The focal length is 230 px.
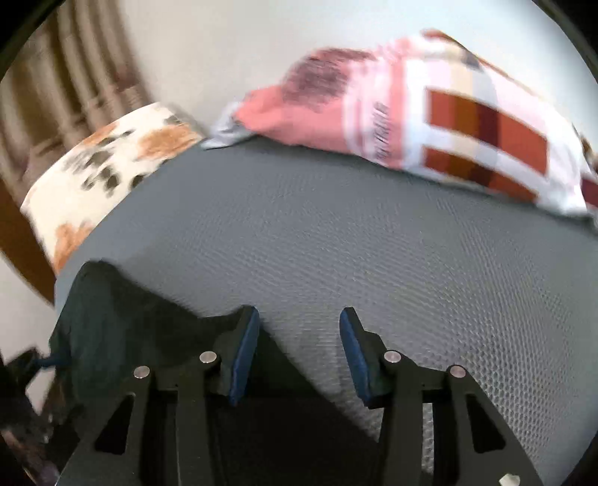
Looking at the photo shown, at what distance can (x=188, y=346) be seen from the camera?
0.154m

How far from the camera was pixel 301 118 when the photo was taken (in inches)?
10.52

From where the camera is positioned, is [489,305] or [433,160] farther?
[433,160]

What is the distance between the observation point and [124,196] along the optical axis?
436mm

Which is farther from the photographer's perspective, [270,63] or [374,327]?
[270,63]

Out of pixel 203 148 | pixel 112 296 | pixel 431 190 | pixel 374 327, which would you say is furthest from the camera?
pixel 203 148

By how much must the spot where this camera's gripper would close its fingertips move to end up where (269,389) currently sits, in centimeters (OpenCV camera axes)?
(-2.1, 5.6, 0.6)

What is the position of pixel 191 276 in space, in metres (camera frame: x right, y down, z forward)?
(-0.114, 0.026, 0.226)

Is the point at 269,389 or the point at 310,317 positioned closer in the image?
the point at 269,389

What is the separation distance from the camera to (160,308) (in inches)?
7.35

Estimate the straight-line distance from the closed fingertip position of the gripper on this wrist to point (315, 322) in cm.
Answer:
4.5

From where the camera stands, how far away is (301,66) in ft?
0.927

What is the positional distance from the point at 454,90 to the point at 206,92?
0.646 m

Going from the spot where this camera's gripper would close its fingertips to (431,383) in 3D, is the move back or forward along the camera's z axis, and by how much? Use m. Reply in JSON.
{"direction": "back", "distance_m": 0.066}

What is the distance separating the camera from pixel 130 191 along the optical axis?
0.446 metres

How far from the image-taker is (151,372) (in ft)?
0.208

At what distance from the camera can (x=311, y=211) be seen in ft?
0.821

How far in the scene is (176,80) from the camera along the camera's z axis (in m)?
0.520

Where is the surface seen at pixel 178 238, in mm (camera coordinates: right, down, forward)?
(-159, -19, 274)

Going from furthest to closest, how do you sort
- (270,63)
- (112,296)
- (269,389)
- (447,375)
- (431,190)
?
1. (270,63)
2. (431,190)
3. (112,296)
4. (269,389)
5. (447,375)

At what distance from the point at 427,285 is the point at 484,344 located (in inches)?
2.80

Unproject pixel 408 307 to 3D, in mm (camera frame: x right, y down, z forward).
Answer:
(84, 42, 159)

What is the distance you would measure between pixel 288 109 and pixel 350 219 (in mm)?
201

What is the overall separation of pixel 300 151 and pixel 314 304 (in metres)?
0.265

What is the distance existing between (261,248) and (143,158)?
519 mm

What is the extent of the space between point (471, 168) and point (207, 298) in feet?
0.967

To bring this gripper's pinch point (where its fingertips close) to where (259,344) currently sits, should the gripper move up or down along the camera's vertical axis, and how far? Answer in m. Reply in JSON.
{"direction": "down", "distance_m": 0.034}
